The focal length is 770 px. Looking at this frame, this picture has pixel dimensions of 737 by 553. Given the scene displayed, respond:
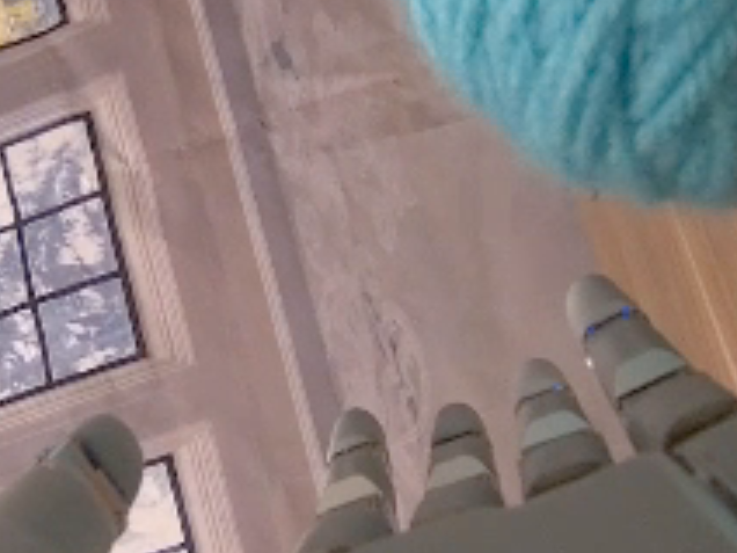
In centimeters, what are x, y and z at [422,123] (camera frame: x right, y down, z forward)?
(3.5, -9.3, 53.2)

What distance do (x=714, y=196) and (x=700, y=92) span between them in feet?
0.07

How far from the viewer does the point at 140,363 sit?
1.680ft

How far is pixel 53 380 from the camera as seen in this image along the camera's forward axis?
20.35 inches

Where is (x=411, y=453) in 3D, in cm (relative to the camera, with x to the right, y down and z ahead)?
(2.7, 10.6, 49.3)

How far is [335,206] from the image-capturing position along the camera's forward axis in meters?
0.52

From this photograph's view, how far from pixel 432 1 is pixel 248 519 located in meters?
0.42

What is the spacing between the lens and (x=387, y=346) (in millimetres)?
505

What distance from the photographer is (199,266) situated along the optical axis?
52.1cm

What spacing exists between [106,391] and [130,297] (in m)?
0.06

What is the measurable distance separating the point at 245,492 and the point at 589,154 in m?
0.42

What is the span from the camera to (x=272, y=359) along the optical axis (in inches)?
19.93

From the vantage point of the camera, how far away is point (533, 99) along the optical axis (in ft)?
0.37

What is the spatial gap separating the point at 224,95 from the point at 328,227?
11.5cm

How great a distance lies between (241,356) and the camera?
508mm

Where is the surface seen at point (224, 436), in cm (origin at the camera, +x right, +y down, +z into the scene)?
(-9.6, 9.8, 50.0)

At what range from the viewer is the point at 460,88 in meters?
0.12
